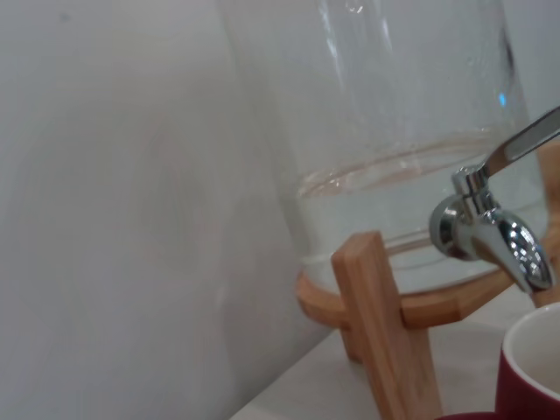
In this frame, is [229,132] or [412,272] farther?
[229,132]

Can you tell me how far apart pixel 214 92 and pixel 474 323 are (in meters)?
0.278

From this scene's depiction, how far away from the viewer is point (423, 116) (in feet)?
0.941

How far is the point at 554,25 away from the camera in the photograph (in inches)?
29.97

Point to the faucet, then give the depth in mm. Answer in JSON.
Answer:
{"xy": [490, 235], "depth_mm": 227}

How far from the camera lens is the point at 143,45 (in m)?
0.377

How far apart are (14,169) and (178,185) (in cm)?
11.3

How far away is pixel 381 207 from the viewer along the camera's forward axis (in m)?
0.268

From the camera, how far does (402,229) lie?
26.9cm

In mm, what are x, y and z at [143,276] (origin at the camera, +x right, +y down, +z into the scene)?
(-90, 44, 367)

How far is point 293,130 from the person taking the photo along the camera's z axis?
0.322 m

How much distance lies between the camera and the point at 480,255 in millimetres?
236

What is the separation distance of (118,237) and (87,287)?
0.038 metres

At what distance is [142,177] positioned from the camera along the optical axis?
14.56 inches

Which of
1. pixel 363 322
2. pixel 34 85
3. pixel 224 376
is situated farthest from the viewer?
pixel 224 376

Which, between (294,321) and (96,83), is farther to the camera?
(294,321)

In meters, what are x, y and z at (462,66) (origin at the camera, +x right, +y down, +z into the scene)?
(0.096, -0.075, 0.275)

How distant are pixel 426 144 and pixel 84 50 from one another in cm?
22.2
